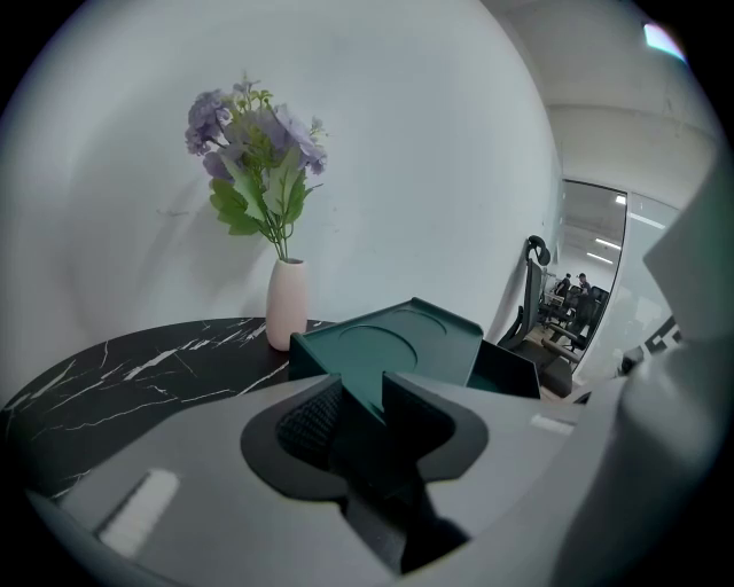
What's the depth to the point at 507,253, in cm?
69.5 centimeters.
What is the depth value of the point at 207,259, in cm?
20.8 centimeters.
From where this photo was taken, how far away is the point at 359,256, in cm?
33.5 centimeters.
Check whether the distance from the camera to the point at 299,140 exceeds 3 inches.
Yes.
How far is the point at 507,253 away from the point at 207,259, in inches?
41.9 inches.
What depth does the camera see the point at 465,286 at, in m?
0.577 meters.
